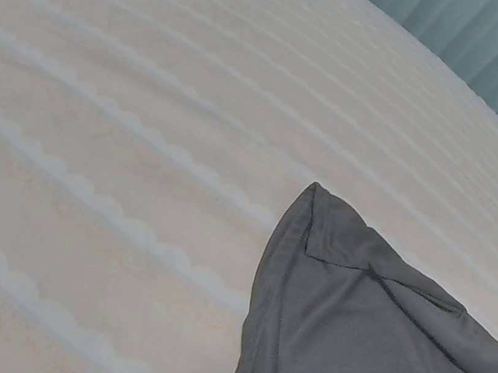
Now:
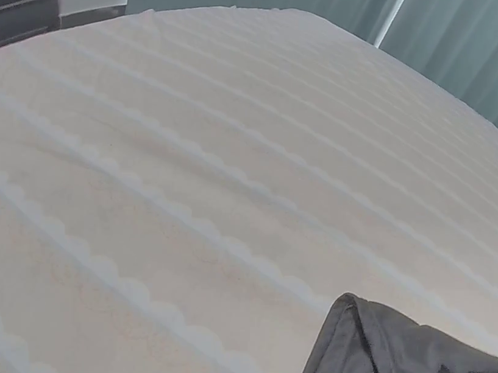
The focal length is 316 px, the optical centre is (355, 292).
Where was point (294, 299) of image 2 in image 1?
[229, 204]
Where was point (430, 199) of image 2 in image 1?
[381, 136]
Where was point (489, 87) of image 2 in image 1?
[468, 47]
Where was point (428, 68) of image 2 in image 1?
[408, 20]
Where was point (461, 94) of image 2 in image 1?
[439, 50]
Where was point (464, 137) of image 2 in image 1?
[430, 89]
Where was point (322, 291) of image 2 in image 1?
[260, 203]
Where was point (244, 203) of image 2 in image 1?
[193, 117]
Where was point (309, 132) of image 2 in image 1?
[269, 60]
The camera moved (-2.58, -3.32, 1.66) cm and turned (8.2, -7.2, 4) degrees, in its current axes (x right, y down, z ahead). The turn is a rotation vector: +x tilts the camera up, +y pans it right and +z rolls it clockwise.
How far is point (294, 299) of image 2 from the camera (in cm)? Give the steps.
Match in image 1: (229, 204)
Lens distortion: too large to triangulate
Depth by eye: about 23.4 cm
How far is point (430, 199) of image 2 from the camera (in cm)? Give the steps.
Match in image 1: (381, 136)
Lens distortion: too large to triangulate
Depth by eye: about 42.0 cm
